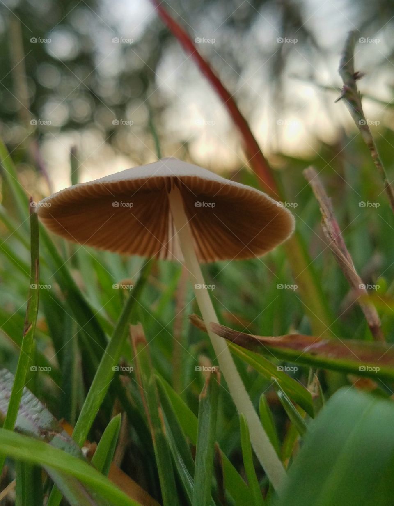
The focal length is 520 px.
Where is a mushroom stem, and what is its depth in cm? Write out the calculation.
Pixel: (221, 347)
Endpoints: (168, 195), (277, 486)
Span in the image = sqrt((277 - 168)**2 + (486 - 195)**2) = 311 px
Physical span ~ 3.5 cm
Distance = focal length * physical span / span in the image = 520 * 3.5 / 311 = 5.9 cm
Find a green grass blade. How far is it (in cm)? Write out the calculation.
Pixel: (280, 377)
Endpoints: (230, 343), (313, 408)
Span in the image = sqrt((313 - 230)**2 + (408 - 343)**2) = 105 px
Physical span ~ 1.2 cm
Distance = focal length * physical span / span in the image = 520 * 1.2 / 105 = 5.9 cm
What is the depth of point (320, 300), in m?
0.07
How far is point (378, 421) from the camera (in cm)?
3.9
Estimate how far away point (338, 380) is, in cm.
6.4
